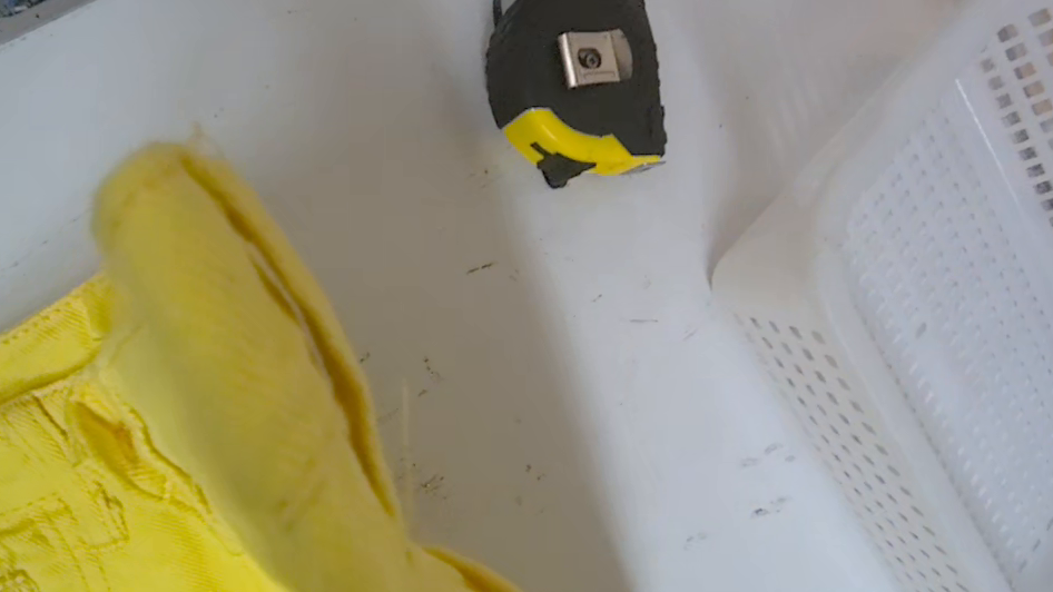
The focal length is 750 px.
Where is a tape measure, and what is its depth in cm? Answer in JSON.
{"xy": [570, 51], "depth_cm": 27.8}
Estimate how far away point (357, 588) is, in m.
0.083
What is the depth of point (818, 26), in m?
0.370
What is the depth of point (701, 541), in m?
0.348
